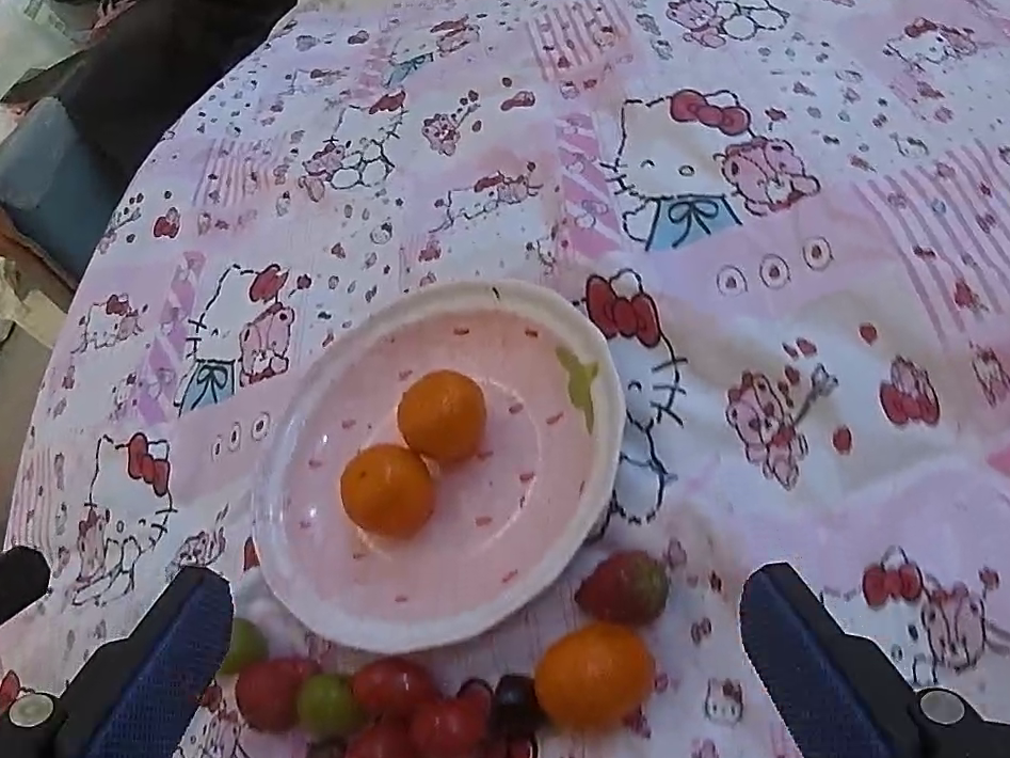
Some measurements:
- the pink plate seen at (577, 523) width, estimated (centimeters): 19.7
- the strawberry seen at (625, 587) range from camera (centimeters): 22.9
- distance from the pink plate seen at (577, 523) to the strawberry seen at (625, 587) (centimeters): 3.8
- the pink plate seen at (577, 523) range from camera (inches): 10.2
